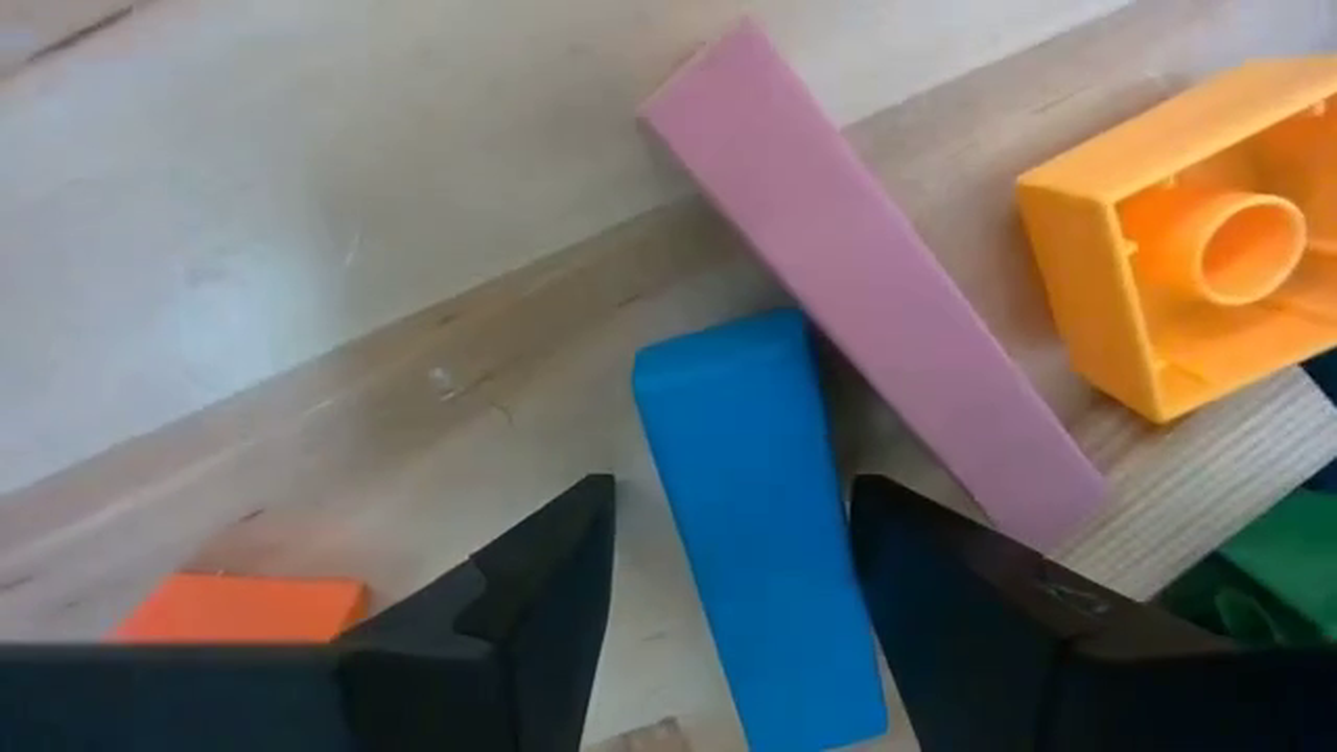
Wider than 40 mm? I mean the pink bar at pixel x=868, y=314.
1: No
2: Yes
Answer: 1: No
For the log: distance between the blue bar at pixel x=757, y=525 and the orange studded block at pixel x=1191, y=199?
1: 96 mm
2: 198 mm
3: 138 mm
4: 67 mm
Answer: 4: 67 mm
